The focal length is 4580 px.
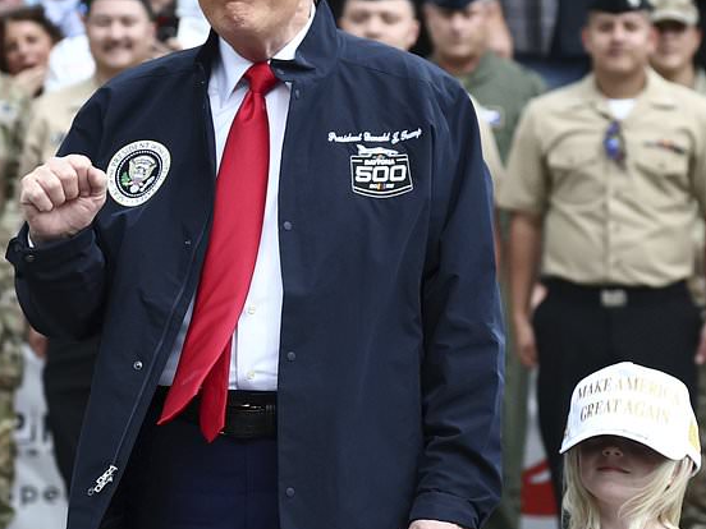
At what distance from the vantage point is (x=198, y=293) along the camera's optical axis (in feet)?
26.8

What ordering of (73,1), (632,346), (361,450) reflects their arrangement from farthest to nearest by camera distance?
1. (73,1)
2. (632,346)
3. (361,450)

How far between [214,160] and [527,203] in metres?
9.51

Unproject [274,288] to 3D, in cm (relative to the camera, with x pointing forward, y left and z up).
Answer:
(808, 14, -4)

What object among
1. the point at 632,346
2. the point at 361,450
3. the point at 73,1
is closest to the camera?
the point at 361,450

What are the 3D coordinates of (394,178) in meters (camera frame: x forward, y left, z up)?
(8.16, -0.07, 0.15)

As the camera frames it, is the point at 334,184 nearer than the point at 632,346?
Yes

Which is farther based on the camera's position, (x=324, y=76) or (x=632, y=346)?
(x=632, y=346)

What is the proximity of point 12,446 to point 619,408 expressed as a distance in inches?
490

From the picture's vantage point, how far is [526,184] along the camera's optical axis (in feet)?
58.1

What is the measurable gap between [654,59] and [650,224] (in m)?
3.01

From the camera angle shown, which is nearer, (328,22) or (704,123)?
(328,22)

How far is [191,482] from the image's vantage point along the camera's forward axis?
8131 mm

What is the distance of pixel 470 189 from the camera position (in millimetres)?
8342

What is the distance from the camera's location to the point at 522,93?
19.8m

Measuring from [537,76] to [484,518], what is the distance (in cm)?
1267

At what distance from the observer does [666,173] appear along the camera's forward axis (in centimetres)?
1729

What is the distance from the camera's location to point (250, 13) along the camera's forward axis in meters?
8.06

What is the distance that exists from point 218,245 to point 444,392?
1.58ft

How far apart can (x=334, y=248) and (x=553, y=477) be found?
9.69m

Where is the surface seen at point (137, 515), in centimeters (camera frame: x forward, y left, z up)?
(834, 39, -46)

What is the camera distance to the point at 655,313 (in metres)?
17.2

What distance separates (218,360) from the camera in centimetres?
798
